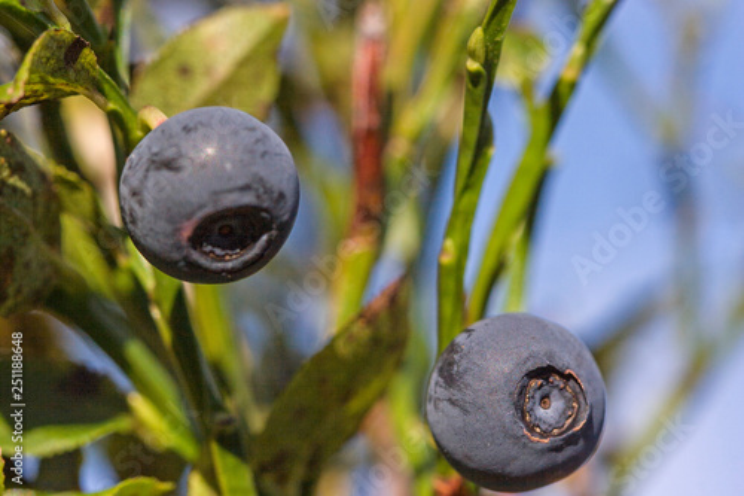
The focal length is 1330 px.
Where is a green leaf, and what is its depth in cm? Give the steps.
Location: (332, 395)
Edge pixels: (262, 487), (405, 280)
Size in pixels = √((405 - 262)² + (487 - 280)²) = 252 px
Real size ≈ 1.3 cm
Depth = focal length · real size / size in pixels = 1330 · 1.3 / 252 = 6.9 cm
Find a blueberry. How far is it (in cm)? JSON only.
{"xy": [210, 195], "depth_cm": 5.5}
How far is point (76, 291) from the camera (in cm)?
6.7
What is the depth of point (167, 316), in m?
0.061
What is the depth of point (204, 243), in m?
0.056
